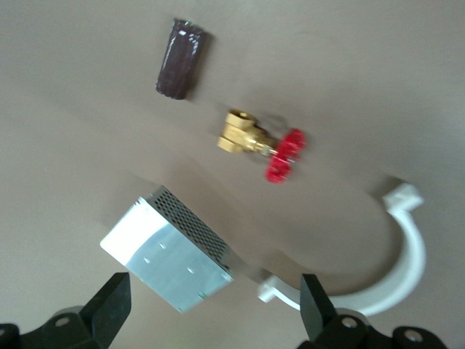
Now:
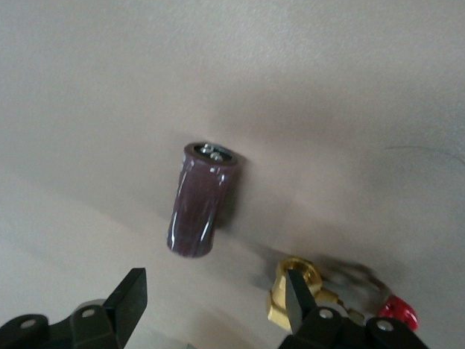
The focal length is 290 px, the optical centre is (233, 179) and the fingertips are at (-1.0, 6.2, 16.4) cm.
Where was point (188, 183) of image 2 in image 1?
[175, 42]
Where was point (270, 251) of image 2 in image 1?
[223, 106]
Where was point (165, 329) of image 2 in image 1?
[144, 172]
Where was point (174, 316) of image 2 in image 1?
[152, 161]
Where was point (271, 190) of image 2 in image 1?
[227, 60]
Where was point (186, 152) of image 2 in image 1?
[175, 21]
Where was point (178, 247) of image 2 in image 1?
[163, 88]
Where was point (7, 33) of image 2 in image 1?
out of view
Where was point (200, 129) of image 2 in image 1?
[185, 11]
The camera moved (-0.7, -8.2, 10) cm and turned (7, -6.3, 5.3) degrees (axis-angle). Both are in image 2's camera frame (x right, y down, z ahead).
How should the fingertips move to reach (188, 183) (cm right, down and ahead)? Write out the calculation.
In image 1: (175, 42)
Lens distortion: small
With the camera's turn undone = (175, 42) rotated by (-7, 6.3, -5.3) degrees = (199, 89)
Parallax in y = 89 - 183 = -94 px
Pixels from centre = 89 - 179 = -90 px
Depth = (focal length * move down - pixels from centre * move ahead) / parallax = (290 * (-8.2) - (-90) * 10) / (-94) = (-2378 - (-900)) / (-94) = -1478 / (-94) = 15.7 cm
Right of the camera = (x - centre x) * depth / focal length = (188 - 233) * 15.7 / 290 = -2.4 cm
Down from the camera = (y - centre y) * depth / focal length = (183 - 179) * 15.7 / 290 = 0.2 cm
Offset = (right, down, depth) - fingertips = (-2.4, 0.2, 15.7) - (-1.0, 6.2, 16.4) = (-1.4, -6.0, -0.7) cm
Between the fingers? no
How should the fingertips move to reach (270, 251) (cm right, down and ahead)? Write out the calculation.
In image 1: (223, 106)
Lens distortion: small
With the camera's turn undone = (223, 106) rotated by (-7, 6.3, -5.3) degrees = (250, 142)
Parallax in y = 142 - 251 = -109 px
Pixels from centre = 142 - 179 = -37 px
Depth = (focal length * move down - pixels from centre * move ahead) / parallax = (290 * (-8.2) - (-37) * 10) / (-109) = (-2378 - (-370)) / (-109) = -2008 / (-109) = 18.4 cm
Right of the camera = (x - centre x) * depth / focal length = (270 - 233) * 18.4 / 290 = 2.3 cm
Down from the camera = (y - centre y) * depth / focal length = (251 - 179) * 18.4 / 290 = 4.6 cm
Offset = (right, down, depth) - fingertips = (2.3, 4.6, 18.4) - (-1.0, 6.2, 16.4) = (3.3, -1.6, 2.0) cm
Between the fingers? no
